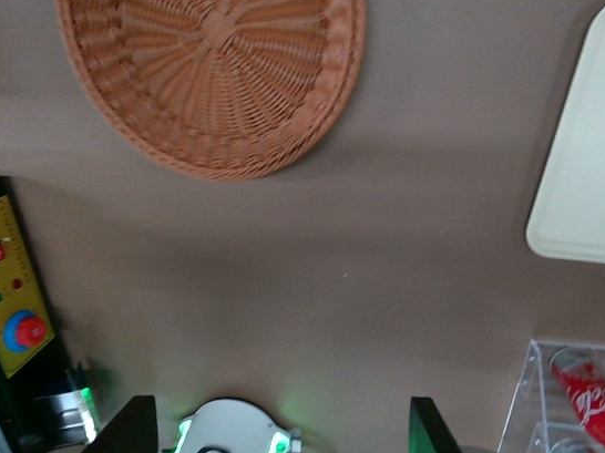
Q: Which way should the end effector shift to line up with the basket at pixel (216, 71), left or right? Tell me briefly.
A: The basket? left.
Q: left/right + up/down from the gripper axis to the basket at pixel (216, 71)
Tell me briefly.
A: You'd move 94 millimeters left and 207 millimeters up.
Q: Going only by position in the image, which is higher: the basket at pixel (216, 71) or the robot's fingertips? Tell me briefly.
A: In the image, the basket at pixel (216, 71) appears higher than the robot's fingertips.
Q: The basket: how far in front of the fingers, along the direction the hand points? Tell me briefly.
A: About 330 millimeters.
